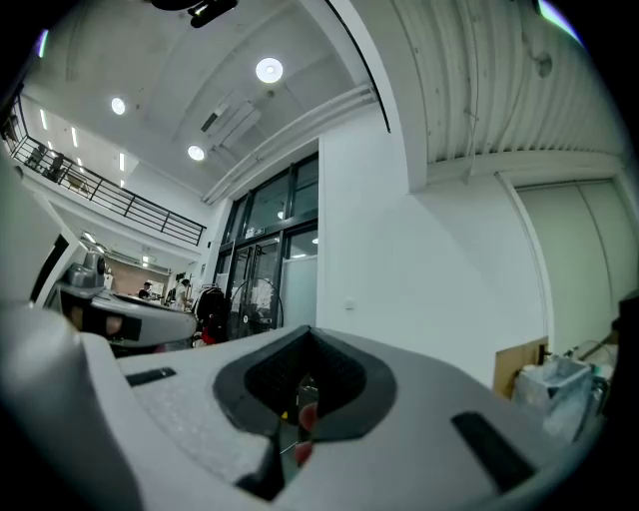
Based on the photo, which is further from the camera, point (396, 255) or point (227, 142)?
point (227, 142)

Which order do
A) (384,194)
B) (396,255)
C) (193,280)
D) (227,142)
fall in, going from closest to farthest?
(396,255) → (384,194) → (227,142) → (193,280)

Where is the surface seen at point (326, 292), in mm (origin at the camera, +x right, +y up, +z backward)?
(134, -439, -1651)

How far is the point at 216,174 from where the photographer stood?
14.269 feet

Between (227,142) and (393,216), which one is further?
(227,142)

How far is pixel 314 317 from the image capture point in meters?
2.007

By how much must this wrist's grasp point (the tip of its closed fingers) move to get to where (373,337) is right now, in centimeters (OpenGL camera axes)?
(55.4, -72.9, -113.6)

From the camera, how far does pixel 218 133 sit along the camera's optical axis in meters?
3.012

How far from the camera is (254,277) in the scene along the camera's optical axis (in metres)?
2.910

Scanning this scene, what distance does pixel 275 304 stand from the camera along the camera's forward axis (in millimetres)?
2366

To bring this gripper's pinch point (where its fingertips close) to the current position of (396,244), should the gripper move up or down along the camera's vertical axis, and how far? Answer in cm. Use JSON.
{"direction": "up", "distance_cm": 15.2}

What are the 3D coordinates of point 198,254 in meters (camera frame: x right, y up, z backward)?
(-4.071, -0.007, -4.501)

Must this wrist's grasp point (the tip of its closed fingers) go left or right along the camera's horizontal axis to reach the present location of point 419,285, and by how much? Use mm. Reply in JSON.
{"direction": "right", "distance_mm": 948}

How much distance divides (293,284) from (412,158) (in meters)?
2.263

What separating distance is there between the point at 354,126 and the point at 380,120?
51.6cm

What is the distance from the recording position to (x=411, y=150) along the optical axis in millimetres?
1023

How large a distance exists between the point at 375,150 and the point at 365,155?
6.76 inches

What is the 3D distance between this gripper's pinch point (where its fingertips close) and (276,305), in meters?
2.461

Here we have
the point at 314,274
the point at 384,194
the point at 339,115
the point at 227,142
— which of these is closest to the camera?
the point at 384,194

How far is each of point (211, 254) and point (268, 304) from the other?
2.796m

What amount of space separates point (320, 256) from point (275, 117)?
385.0cm

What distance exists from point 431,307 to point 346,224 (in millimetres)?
1264

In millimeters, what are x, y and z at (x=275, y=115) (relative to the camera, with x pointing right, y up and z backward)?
(-1003, 3495, -2938)

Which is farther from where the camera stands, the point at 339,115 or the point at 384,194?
the point at 339,115

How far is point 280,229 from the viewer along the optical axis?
282.4 centimetres

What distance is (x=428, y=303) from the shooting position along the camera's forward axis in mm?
1091

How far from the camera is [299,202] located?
3047 mm
